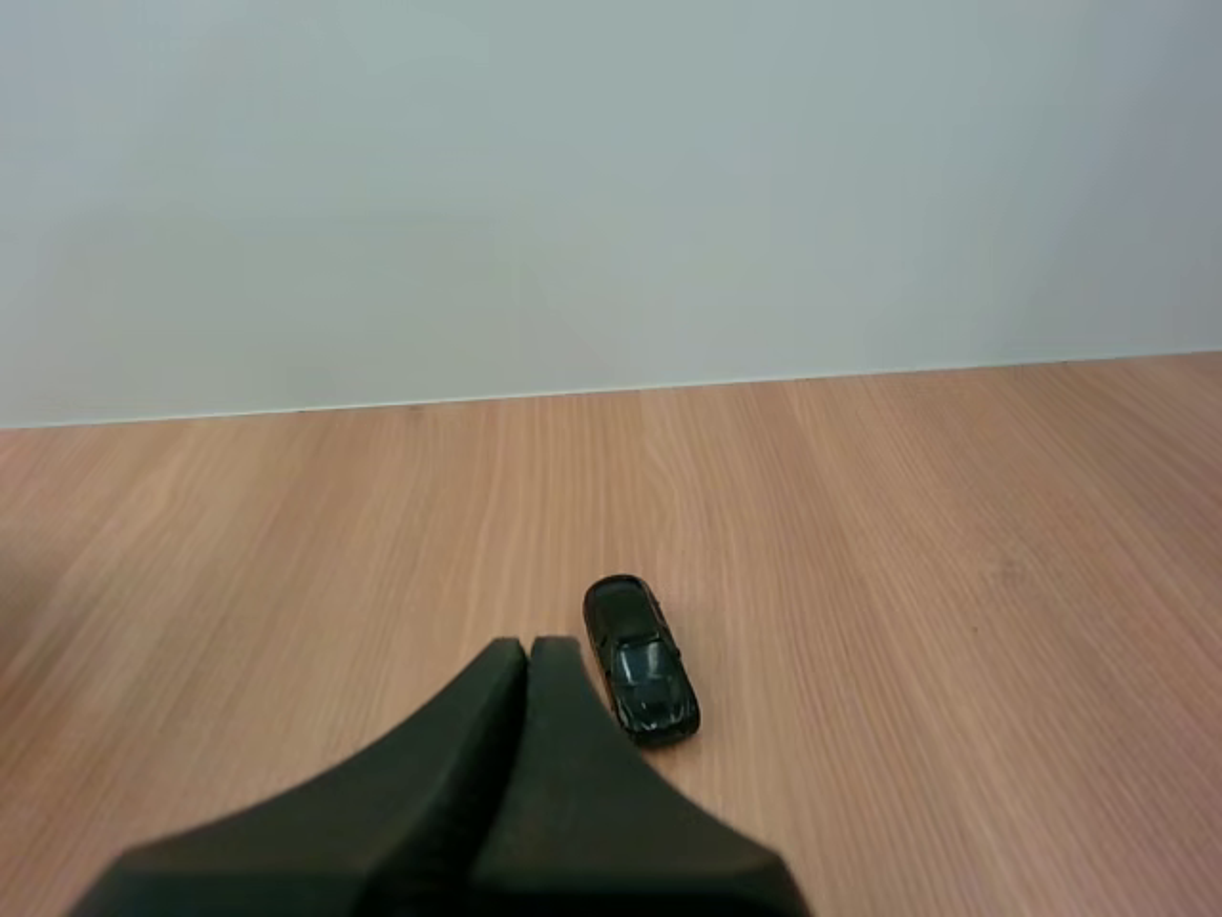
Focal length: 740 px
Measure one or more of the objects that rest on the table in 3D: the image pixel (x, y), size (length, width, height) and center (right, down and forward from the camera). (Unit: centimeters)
1. black toy car: [653, 698]; [6.4, 2.7, 2.0]; [0.9, 7.3, 26.1] cm

